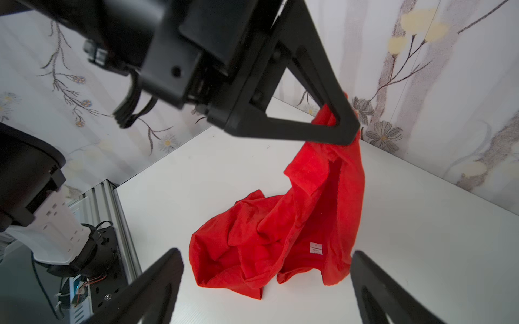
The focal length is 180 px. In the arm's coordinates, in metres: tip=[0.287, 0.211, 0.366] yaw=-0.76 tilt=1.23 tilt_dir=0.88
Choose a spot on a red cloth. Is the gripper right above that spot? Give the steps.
Red cloth: pixel (251, 244)
Spot straight below the gripper: (294, 323)
Error right in the image ≈ -0.060 m
Error up in the image ≈ 0.093 m
Image right, in the arm's axes = (cos(yaw), sin(yaw)) = (cos(-0.76), sin(-0.76)) = (0.725, -0.689)
Image up, in the arm's axes = (-sin(yaw), cos(yaw)) = (0.689, 0.725)
Move = error right × image right + error up × image up = -0.060 × (0.725, -0.689) + 0.093 × (0.689, 0.725) = (0.021, 0.109) m
Goal = tip + move = (0.287, 0.211) + (0.021, 0.109) = (0.308, 0.320) m
Length of the move = √(0.021² + 0.109²) = 0.111 m
Lined up (within 0.02 m)? 0.111 ≥ 0.02, so no
